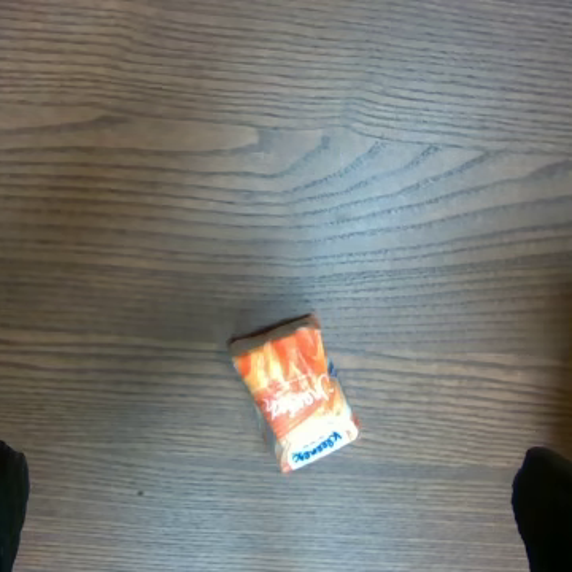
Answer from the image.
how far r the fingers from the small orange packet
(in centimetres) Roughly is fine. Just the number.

18

